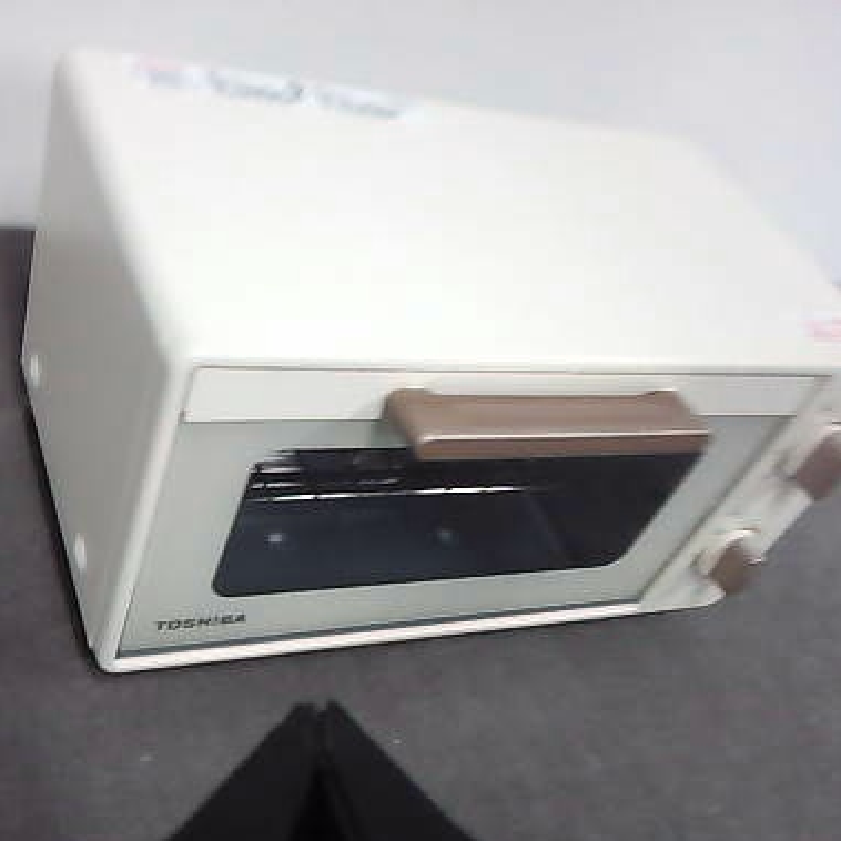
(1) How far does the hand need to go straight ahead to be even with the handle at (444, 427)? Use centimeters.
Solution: 23.2cm
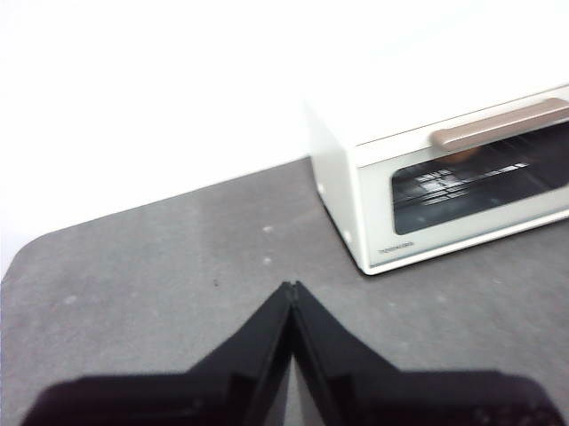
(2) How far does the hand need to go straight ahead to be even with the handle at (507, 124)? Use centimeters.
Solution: 27.2cm
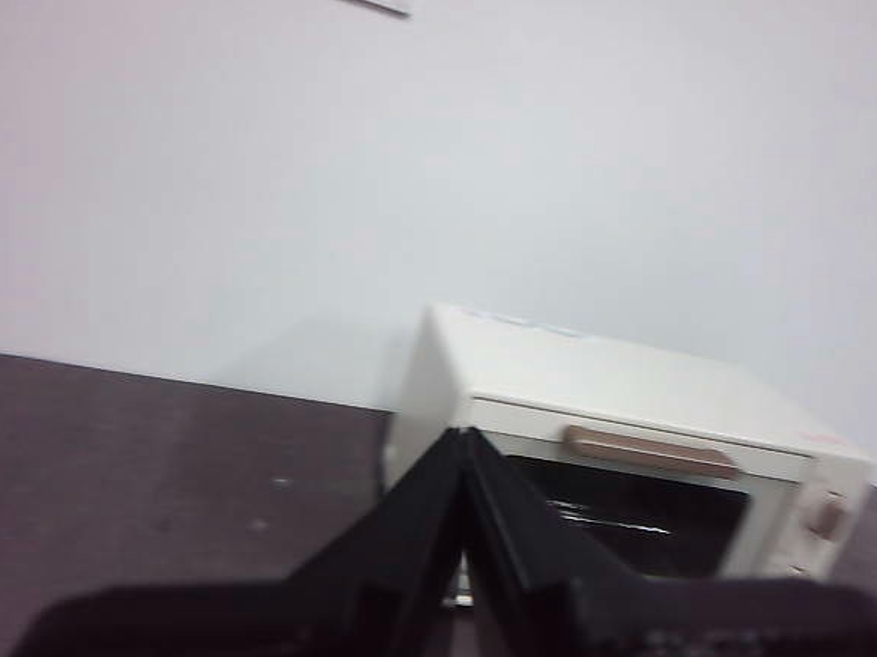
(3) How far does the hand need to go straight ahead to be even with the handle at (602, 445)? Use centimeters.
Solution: 30.8cm
